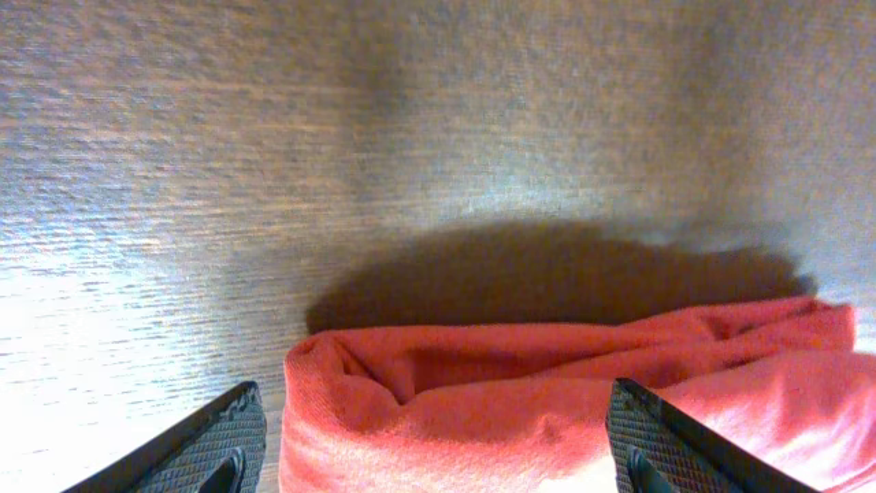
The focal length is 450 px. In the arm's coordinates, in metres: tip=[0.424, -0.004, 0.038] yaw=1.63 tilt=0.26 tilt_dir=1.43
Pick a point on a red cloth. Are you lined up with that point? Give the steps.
Red cloth: at (433, 408)
Spot straight below the gripper: (396, 281)
Offset right in the image ≈ 0.004 m
Offset up in the image ≈ -0.020 m
Image right, in the arm's axes = (cos(yaw), sin(yaw)) = (cos(1.63), sin(1.63)) = (-0.059, 0.998)
Image up, in the arm's axes = (-sin(yaw), cos(yaw)) = (-0.998, -0.059)
Move = offset right · image right + offset up · image up = 0.004 · (-0.059, 0.998) + (-0.020) · (-0.998, -0.059) = (0.020, 0.005) m
Target = tip + move = (0.424, -0.004) + (0.020, 0.005) = (0.444, 0.001) m
Distance to move = √(0.020² + 0.005²) = 0.021 m
Lined up (within 0.02 m)? 0.021 ≥ 0.02, so no
